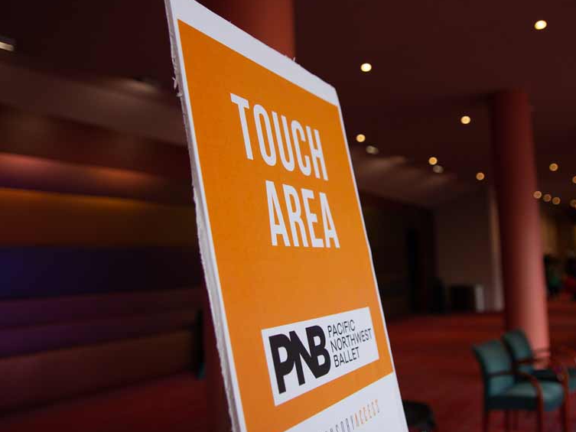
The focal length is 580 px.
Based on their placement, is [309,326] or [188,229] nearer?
[309,326]

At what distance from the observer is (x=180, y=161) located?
372 inches

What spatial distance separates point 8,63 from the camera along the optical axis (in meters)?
6.66

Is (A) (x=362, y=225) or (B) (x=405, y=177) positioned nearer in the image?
(A) (x=362, y=225)

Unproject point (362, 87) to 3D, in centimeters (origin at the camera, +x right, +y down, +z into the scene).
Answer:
(99, -171, 760)

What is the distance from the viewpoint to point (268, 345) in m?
1.21

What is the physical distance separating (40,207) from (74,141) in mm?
956

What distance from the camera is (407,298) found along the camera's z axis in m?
17.7

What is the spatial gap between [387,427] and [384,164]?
12.8 m

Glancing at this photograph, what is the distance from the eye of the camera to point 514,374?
4781 mm

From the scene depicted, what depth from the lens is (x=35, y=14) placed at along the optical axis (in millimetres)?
5169

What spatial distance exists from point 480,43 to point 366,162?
742 cm

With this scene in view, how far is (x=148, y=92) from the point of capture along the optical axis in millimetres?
7991

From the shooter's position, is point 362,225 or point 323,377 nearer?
point 323,377

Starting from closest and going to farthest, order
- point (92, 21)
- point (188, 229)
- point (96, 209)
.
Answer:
1. point (92, 21)
2. point (96, 209)
3. point (188, 229)

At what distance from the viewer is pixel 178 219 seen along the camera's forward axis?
9.50 m

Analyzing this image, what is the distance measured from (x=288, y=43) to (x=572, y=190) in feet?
66.9

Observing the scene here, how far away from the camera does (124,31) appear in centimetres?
561

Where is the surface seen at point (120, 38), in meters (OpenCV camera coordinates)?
(-1.66, -1.76, 5.79)

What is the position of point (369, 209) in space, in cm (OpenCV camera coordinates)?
(223, -19, 1560)

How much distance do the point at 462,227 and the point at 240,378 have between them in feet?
61.9

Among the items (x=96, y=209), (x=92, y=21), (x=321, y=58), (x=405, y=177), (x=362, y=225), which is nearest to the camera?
(x=362, y=225)

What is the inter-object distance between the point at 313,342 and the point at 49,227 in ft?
22.4
